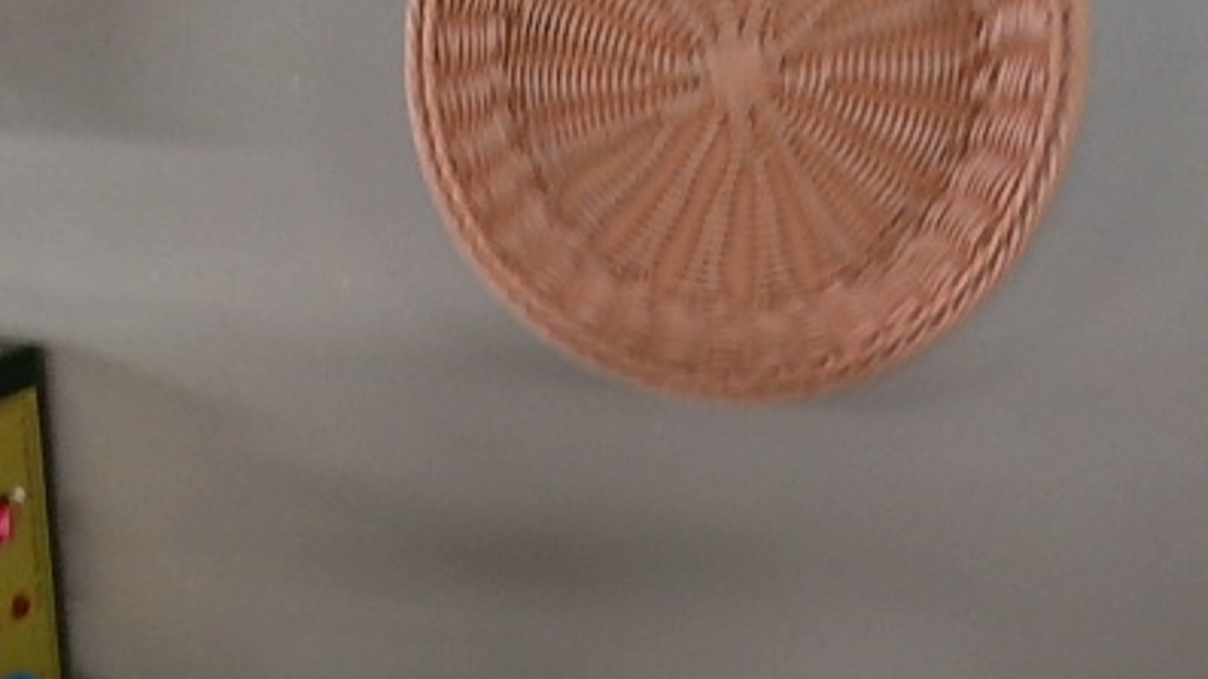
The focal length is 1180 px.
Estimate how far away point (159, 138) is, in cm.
59.9
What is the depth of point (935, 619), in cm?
63.9
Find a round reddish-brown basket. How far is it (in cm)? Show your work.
Location: (747, 71)
Edge pixels: (409, 65), (1084, 65)
Size in the image = 1084 - 409 = 675 px
Physical size ~ 29.0 cm
Distance from the camera = focal length * physical size / size in the image = 1180 * 29.0 / 675 = 50.7 cm
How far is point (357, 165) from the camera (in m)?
0.593
